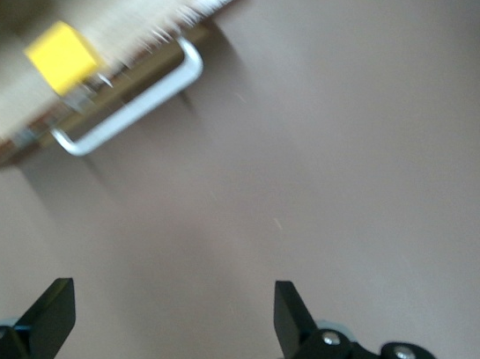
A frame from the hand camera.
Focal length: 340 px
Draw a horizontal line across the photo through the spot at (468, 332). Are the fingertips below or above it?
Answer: In the photo, the fingertips are above the spot at (468, 332).
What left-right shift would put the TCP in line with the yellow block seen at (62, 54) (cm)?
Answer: That's 11.8 cm left.
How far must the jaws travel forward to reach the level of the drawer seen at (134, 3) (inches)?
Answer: 8.7 in more.
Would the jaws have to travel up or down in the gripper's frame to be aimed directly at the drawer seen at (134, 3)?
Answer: For pointing at the drawer seen at (134, 3), the required vertical shift in the gripper's frame is up.
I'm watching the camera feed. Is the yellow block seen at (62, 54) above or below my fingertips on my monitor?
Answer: The yellow block seen at (62, 54) appears above the fingertips in the image.
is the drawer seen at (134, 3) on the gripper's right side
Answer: Nope.
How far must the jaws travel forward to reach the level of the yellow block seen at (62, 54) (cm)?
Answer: The yellow block seen at (62, 54) is 17.6 cm ahead.
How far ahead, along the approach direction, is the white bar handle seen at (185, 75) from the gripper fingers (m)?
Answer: Something like 0.180 m.
